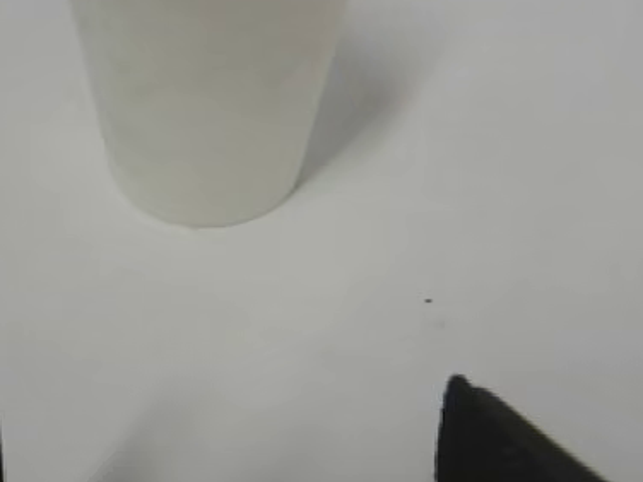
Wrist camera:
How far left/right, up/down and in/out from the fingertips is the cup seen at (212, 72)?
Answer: left: 0.0 cm, up: 4.0 cm, forward: 6.9 cm
